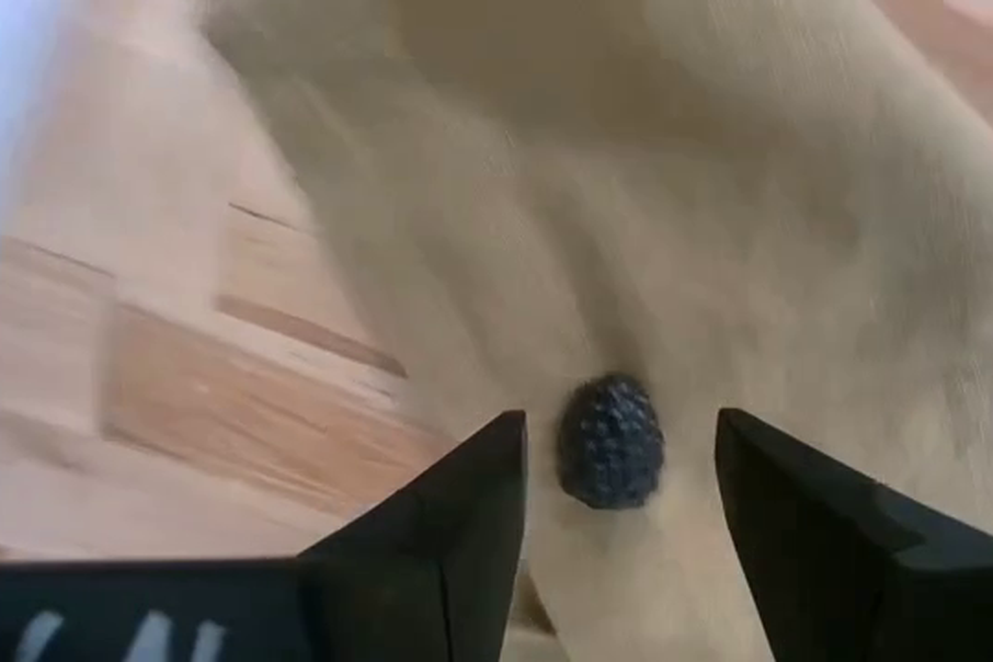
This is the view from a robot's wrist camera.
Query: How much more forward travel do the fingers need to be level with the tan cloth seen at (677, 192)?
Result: In the gripper's forward direction, the gap from the tips to the tan cloth seen at (677, 192) measures 1.5 cm.
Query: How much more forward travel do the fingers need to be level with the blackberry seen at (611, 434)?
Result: In the gripper's forward direction, the gap from the tips to the blackberry seen at (611, 434) measures 0.5 cm.
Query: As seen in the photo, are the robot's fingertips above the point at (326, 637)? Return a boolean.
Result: True.
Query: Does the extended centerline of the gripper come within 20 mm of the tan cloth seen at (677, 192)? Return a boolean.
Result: false
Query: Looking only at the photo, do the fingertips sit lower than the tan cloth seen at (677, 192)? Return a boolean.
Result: True.
